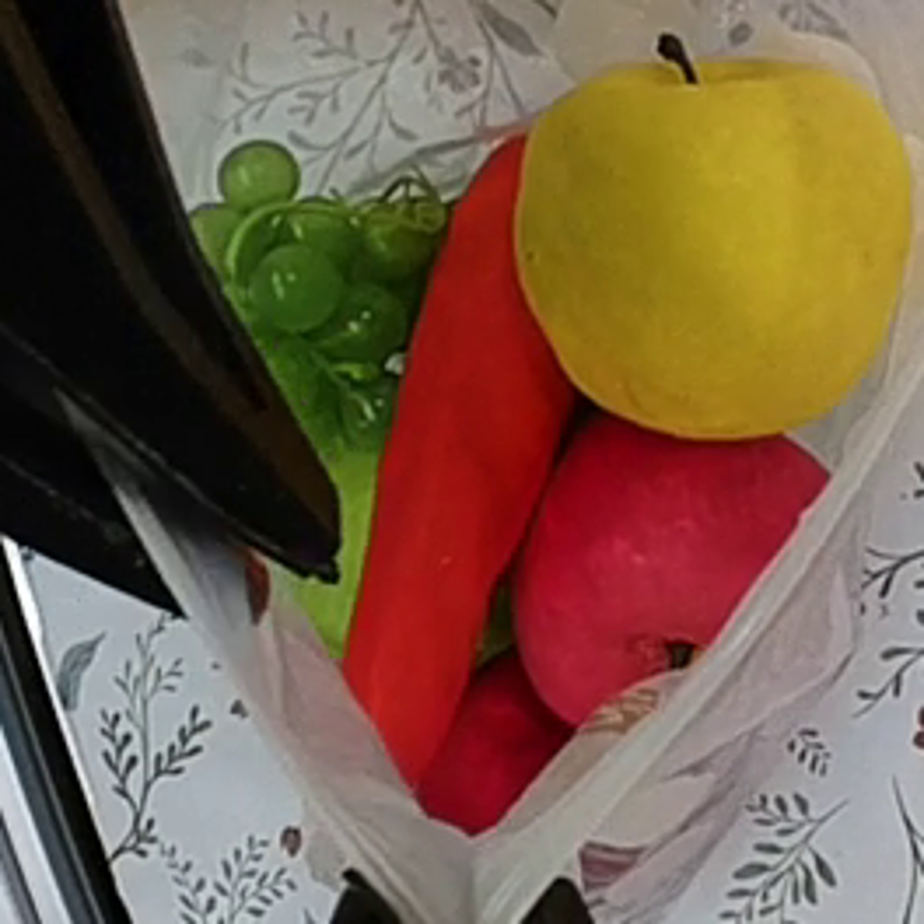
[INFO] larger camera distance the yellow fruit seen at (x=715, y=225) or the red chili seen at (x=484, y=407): The red chili.
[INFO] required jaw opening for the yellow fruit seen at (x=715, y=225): 7.1 centimeters.
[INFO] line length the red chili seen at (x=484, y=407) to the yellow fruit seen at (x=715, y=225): 5.8 centimeters.
